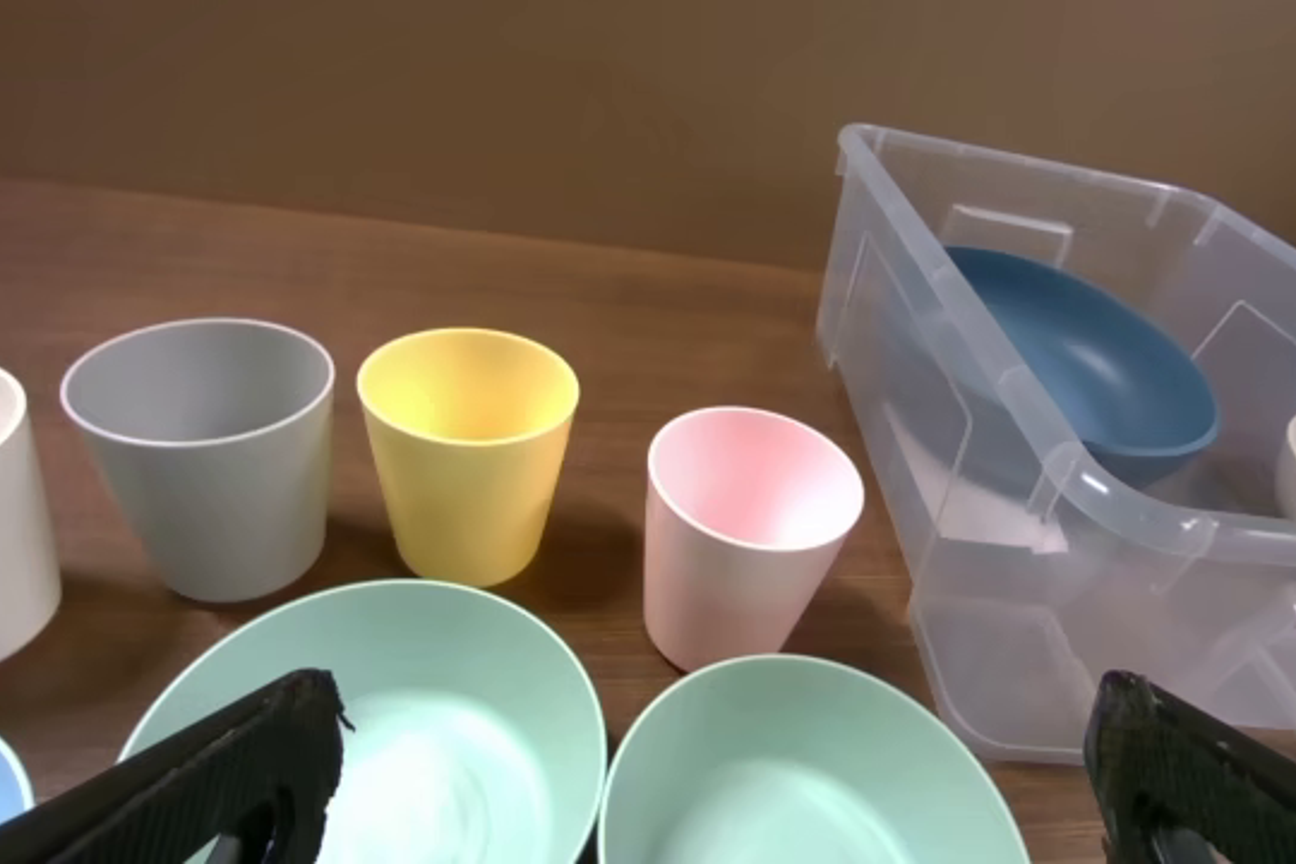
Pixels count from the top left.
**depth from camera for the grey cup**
~287 millimeters

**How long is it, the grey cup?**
~99 millimeters

